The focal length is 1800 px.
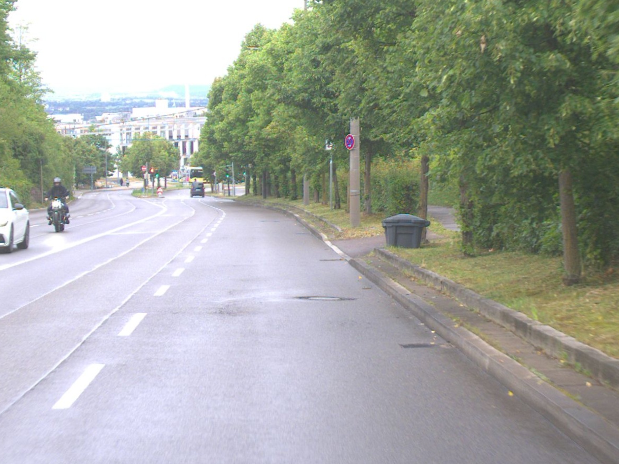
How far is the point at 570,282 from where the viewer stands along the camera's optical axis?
20.7 m

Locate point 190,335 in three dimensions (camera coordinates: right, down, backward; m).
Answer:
(-1.22, 1.06, -18.44)

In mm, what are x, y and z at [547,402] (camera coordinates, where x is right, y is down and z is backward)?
(1644, 1172, -12513)

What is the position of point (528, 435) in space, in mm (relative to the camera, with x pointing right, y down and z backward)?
(1372, 1265, -11350)

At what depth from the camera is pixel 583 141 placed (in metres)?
18.3

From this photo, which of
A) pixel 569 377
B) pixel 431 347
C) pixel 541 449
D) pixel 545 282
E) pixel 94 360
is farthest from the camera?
pixel 545 282

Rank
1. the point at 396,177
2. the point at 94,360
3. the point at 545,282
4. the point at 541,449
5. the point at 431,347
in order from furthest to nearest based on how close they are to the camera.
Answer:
the point at 396,177 > the point at 545,282 > the point at 431,347 > the point at 94,360 > the point at 541,449

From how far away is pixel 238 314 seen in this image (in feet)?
70.2

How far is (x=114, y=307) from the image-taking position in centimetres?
2243

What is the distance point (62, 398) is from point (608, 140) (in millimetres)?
6874

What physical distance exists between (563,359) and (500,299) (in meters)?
4.92

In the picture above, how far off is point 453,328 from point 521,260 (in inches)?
304

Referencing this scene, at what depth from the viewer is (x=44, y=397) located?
13100 millimetres

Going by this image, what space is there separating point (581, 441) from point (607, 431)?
0.35m

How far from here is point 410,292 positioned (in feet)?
80.4

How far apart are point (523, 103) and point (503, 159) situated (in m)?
0.66

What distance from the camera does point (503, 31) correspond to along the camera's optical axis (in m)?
17.4

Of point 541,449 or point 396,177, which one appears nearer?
point 541,449

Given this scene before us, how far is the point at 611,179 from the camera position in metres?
19.5

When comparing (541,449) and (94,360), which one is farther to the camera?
(94,360)

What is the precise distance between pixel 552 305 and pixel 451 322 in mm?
1711

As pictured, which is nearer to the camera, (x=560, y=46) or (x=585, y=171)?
(x=585, y=171)

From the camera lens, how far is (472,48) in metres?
17.4
